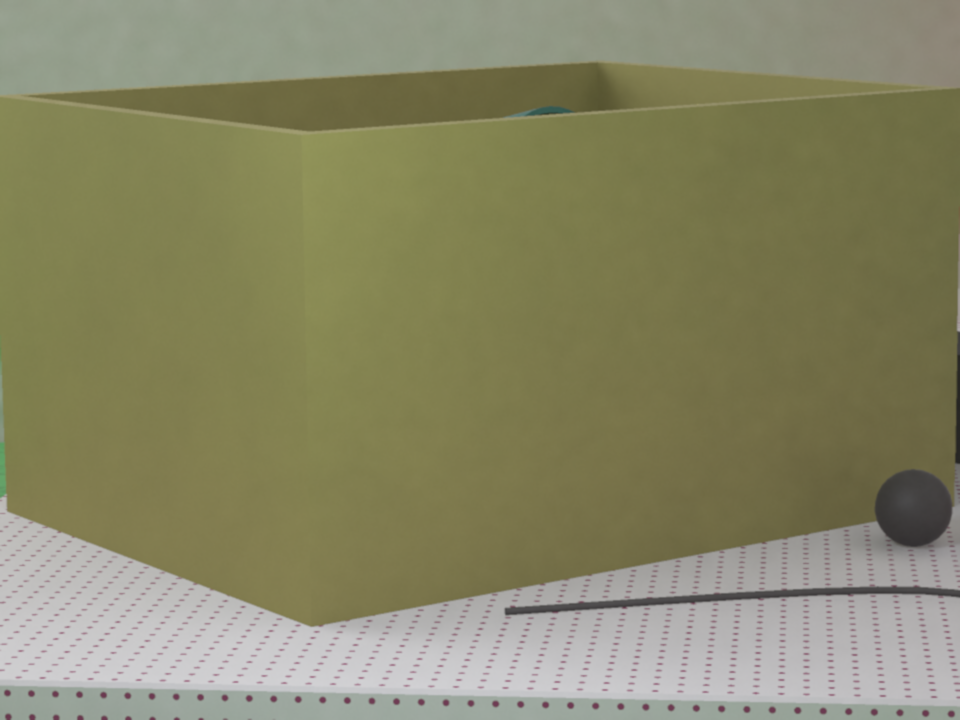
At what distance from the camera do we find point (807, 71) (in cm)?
608.3

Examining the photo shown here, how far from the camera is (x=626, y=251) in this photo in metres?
1.367

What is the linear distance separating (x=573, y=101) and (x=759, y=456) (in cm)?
34.4

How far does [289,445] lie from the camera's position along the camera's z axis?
50.70 inches

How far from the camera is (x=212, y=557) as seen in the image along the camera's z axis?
1355 mm

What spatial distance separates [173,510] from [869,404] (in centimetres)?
36.1

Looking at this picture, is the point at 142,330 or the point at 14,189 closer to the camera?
the point at 142,330

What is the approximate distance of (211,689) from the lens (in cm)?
119.9

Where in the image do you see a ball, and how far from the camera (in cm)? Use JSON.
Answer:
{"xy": [913, 508], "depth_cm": 141.0}

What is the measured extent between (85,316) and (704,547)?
0.327 m

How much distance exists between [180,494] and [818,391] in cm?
32.6

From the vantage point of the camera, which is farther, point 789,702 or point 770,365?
point 770,365

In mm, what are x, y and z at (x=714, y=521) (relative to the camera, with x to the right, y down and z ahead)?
(115, 79, 1422)

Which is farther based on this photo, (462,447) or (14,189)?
(14,189)

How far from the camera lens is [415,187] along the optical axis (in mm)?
1291

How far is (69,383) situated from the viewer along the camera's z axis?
4.774 ft

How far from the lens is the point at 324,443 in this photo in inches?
50.40

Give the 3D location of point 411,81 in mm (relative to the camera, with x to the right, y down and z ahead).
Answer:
(-39, -157, 1631)
